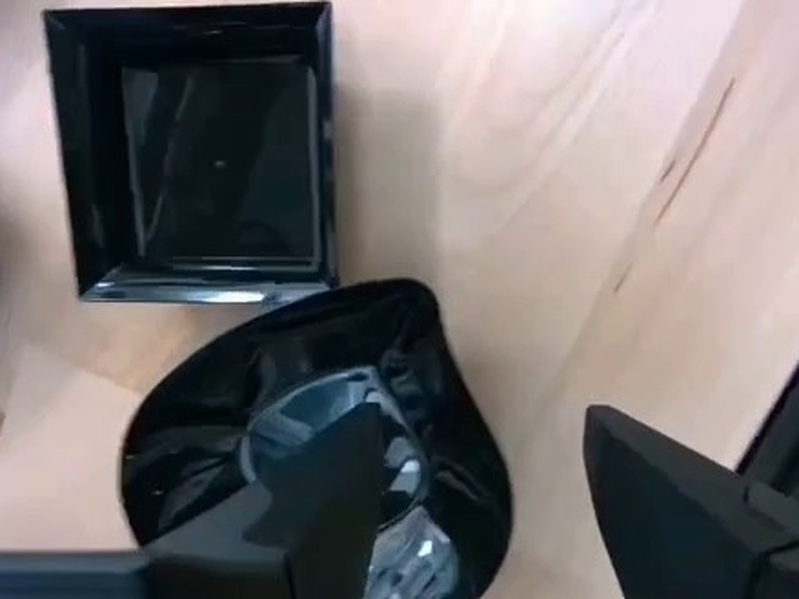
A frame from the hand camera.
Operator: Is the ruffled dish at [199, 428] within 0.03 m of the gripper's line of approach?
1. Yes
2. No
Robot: 2
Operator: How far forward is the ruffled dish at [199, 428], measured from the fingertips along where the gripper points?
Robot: 19 mm
